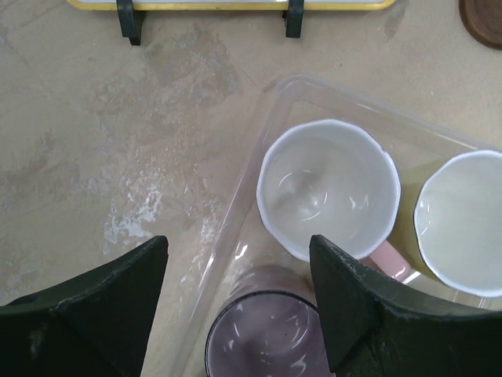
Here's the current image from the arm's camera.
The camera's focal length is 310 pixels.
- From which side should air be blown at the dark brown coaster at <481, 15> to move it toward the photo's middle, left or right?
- Right.
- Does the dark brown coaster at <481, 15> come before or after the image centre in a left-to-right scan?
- After.
